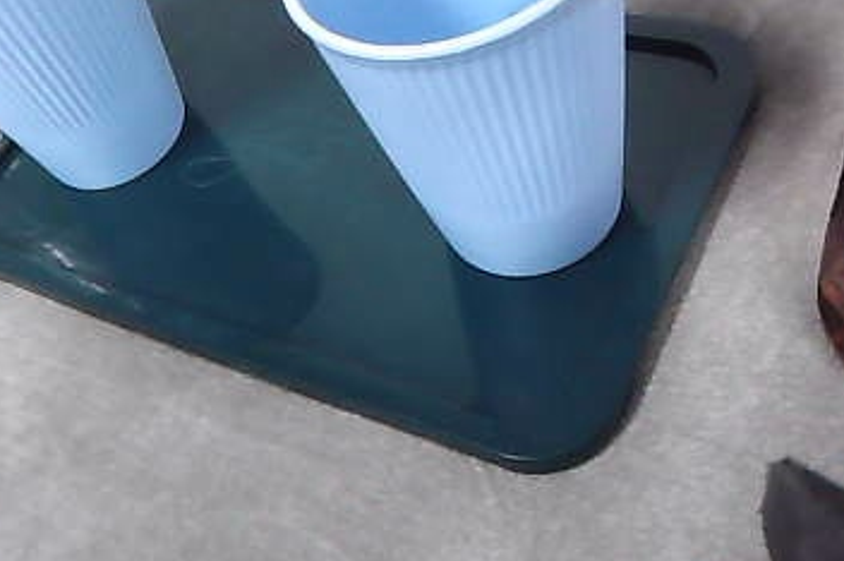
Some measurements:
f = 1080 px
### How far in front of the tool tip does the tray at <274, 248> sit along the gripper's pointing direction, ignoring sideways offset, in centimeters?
21.9

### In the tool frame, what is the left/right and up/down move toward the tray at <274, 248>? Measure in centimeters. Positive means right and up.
[-2.9, -5.6]

